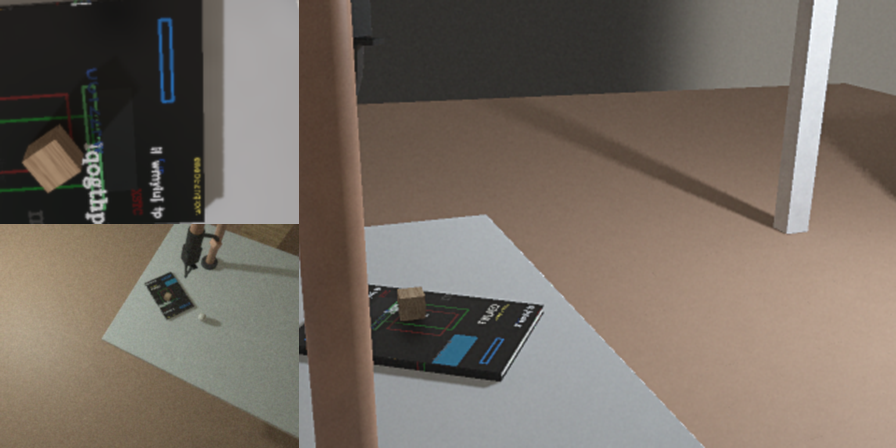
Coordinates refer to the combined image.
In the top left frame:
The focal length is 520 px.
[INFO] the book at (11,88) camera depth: 33.8 cm
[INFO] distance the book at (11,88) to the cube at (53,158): 5.5 cm
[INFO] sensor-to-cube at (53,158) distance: 32.7 cm
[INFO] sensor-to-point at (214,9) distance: 34.0 cm
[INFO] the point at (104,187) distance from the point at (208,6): 14.2 cm
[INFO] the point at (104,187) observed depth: 36.6 cm
